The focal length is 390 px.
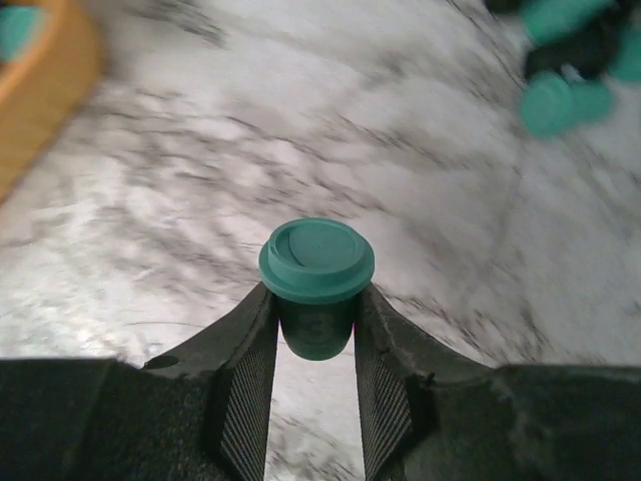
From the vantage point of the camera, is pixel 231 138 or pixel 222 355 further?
pixel 231 138

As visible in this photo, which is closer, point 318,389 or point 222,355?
point 222,355

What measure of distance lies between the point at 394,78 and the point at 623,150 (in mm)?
156

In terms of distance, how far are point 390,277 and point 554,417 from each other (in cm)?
22.2

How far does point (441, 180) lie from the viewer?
253 millimetres

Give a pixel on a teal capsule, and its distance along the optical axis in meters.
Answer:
(316,269), 0.112 meters

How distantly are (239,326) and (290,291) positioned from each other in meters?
0.019

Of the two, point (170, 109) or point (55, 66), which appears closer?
point (55, 66)

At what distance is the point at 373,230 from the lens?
0.828ft

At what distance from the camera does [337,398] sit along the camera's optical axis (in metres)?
0.247

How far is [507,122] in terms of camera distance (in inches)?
10.02

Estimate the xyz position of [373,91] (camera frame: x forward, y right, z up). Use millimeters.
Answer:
(256, 33, 98)

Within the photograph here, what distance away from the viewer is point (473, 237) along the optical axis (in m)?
0.252

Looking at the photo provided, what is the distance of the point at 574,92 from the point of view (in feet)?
0.733

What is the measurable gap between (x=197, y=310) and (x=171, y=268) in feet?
0.105

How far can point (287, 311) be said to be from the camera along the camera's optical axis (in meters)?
0.108

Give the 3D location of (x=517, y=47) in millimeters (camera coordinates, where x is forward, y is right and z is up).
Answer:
(256, 128, 128)

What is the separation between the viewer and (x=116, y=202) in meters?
0.254
